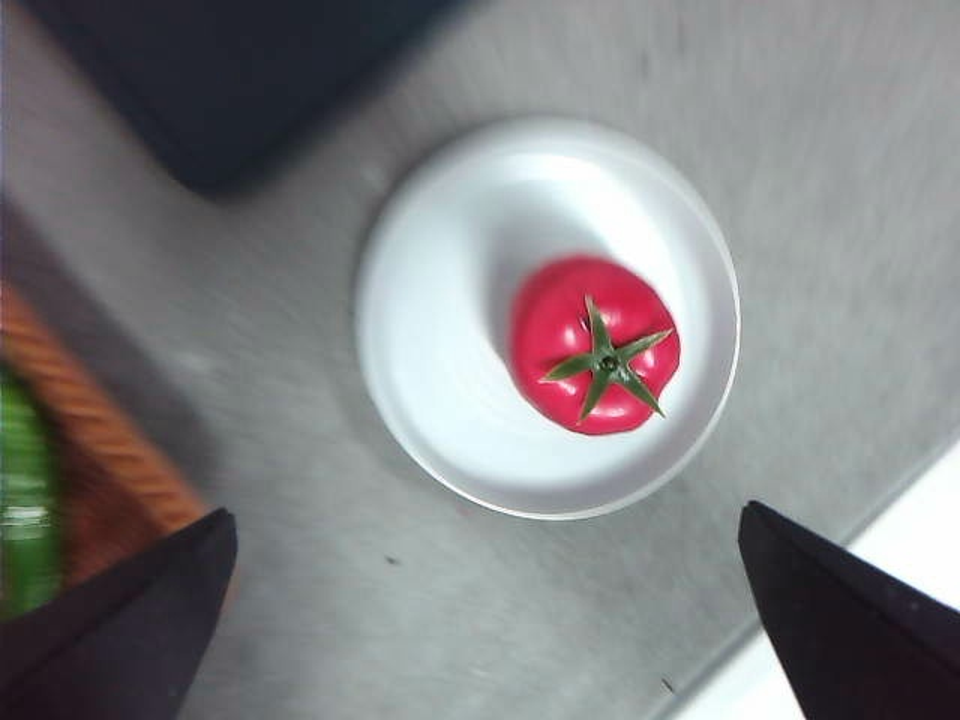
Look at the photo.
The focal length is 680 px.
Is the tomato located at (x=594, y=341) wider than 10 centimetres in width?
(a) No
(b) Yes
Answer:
(a)
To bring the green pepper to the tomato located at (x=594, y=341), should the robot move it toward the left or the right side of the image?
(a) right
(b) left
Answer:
(a)
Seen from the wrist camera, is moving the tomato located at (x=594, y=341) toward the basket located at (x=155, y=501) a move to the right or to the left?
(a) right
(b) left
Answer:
(b)
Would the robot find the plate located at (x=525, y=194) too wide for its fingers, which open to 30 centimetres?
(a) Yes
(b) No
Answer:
(b)
